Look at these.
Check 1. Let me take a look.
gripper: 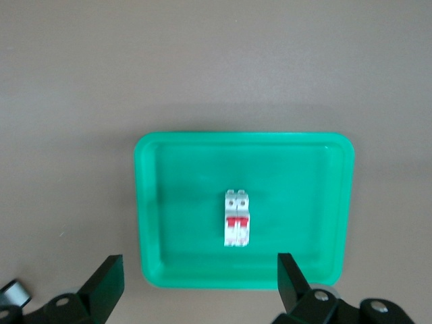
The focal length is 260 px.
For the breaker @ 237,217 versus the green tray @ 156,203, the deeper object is the green tray.
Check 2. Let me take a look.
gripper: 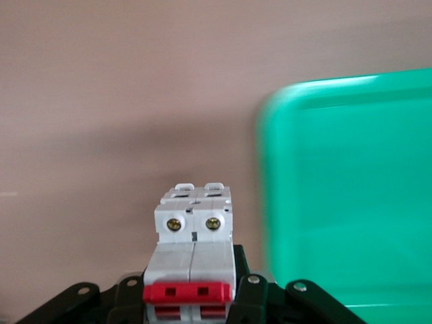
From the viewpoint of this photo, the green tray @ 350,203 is 25.4 cm away.
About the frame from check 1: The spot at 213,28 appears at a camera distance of 38.3 cm.
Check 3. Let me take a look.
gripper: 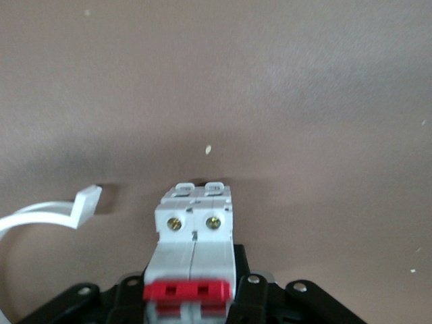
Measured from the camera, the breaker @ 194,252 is 11.7 cm away.
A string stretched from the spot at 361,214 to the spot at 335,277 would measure 4.6 cm.
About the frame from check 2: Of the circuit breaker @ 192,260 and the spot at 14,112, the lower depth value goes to the circuit breaker @ 192,260.
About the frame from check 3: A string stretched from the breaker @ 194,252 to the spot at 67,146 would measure 10.7 cm.
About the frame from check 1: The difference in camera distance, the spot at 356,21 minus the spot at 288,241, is -7.4 cm.
